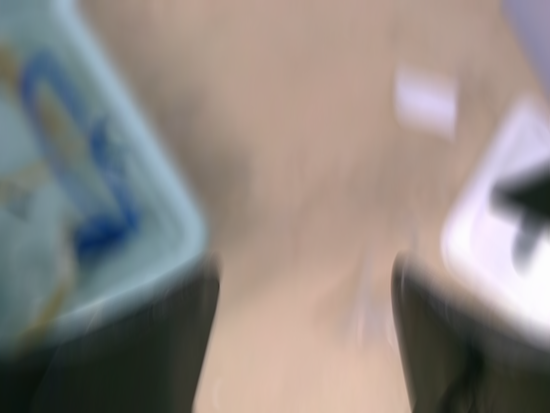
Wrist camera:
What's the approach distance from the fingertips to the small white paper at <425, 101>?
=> Approx. 370 millimetres.
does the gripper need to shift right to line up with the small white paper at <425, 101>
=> yes
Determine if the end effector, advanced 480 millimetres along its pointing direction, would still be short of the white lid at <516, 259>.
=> no
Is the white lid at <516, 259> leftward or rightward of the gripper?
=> The white lid at <516, 259>? right.
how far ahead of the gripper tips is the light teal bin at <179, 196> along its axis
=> The light teal bin at <179, 196> is 91 millimetres ahead.
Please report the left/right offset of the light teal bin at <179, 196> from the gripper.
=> Looks like 89 millimetres to the left.
